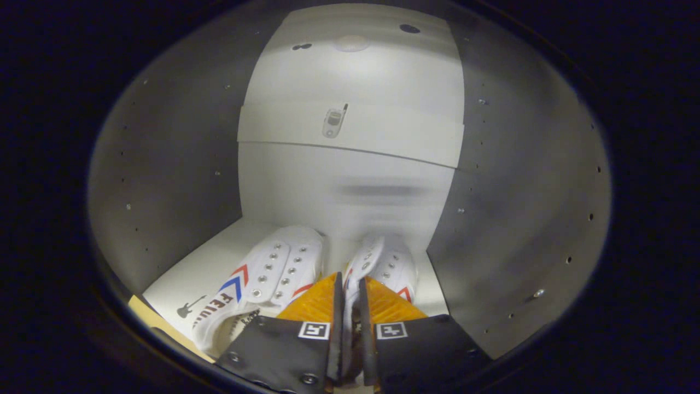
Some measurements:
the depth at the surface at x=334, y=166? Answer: 23.6 centimeters
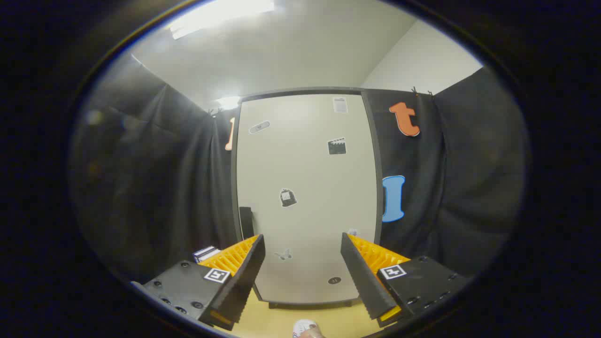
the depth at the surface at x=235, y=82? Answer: 171.9 centimeters
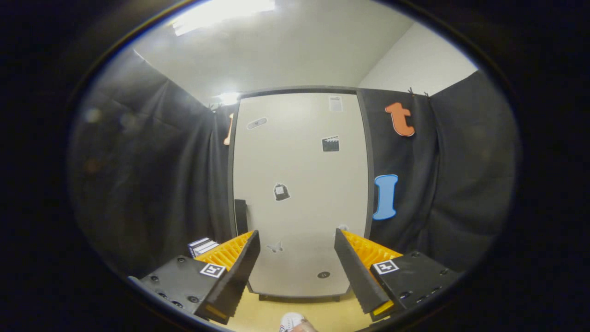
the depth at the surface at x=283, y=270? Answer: 34.4 centimeters
